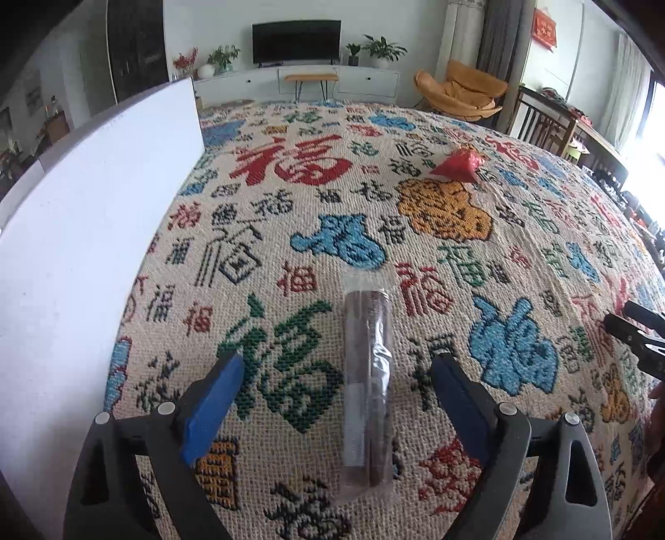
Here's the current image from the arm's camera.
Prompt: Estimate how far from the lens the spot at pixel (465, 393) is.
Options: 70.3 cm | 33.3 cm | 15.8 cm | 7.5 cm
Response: 7.5 cm

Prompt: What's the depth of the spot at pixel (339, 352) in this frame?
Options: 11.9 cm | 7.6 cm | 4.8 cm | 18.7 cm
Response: 11.9 cm

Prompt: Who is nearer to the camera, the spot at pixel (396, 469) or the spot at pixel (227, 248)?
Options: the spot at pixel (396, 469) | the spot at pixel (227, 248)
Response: the spot at pixel (396, 469)

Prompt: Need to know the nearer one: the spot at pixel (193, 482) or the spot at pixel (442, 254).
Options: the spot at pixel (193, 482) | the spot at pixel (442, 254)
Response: the spot at pixel (193, 482)

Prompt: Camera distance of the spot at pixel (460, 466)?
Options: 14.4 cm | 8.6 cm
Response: 8.6 cm

